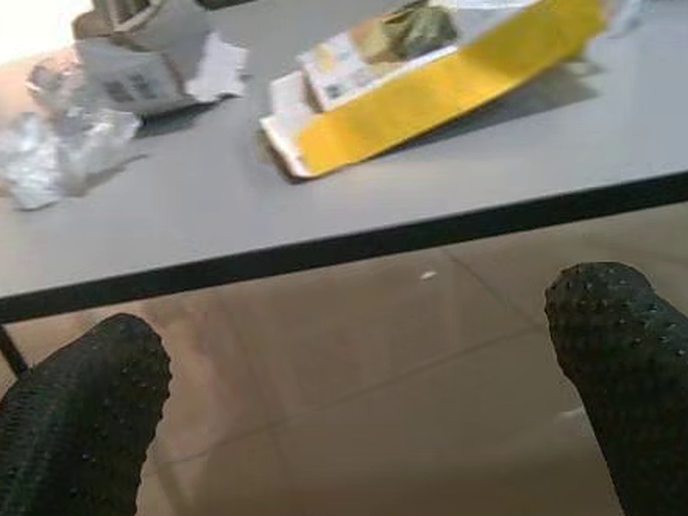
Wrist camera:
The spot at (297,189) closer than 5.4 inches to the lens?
No.

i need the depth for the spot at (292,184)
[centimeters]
Approximately 34.5 centimeters.

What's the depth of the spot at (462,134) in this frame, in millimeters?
Approximately 361 millimeters.

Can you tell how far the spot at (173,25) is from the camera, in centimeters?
Approximately 49.2 centimeters.

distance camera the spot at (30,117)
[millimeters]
Approximately 448 millimeters.

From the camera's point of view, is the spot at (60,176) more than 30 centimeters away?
Yes.

